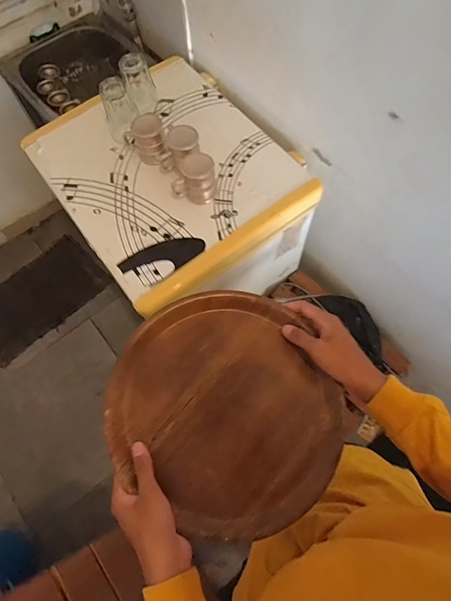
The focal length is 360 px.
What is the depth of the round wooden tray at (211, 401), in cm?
46.4
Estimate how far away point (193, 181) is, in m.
0.792
